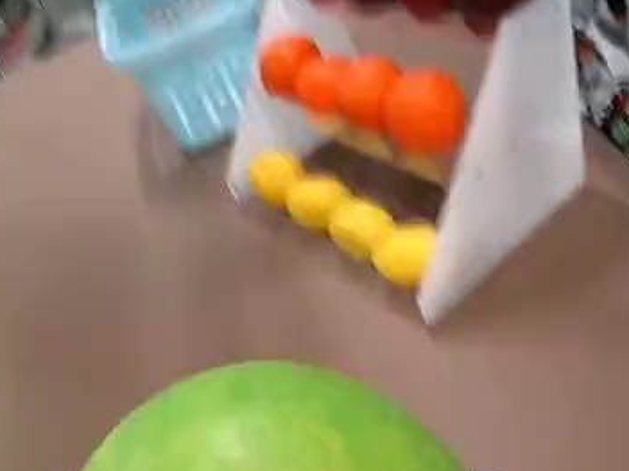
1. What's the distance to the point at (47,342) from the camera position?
From where the picture was taken, the point at (47,342) is about 77.8cm away.
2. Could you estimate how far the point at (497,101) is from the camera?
In camera coordinates, the point at (497,101) has a depth of 59.6cm.
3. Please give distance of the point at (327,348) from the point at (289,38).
In the real scene, the point at (327,348) and the point at (289,38) are separated by 36.2cm, point to point.
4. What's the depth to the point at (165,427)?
The scene depth at the point at (165,427) is 11.3cm.
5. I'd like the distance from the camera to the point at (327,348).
The distance between the lens and the point at (327,348) is 64.3cm.
